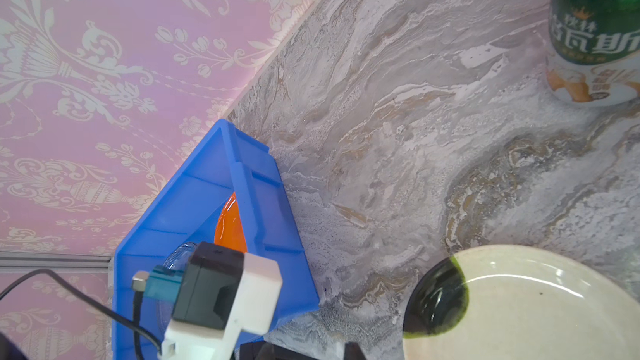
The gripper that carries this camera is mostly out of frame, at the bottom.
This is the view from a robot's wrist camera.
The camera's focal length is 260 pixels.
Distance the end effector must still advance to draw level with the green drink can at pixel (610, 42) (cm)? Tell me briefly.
9.2 cm from the fingertips.
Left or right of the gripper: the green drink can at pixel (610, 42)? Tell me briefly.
It's right for the green drink can at pixel (610, 42).
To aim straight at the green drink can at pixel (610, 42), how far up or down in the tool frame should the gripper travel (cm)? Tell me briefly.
9.9 cm up.
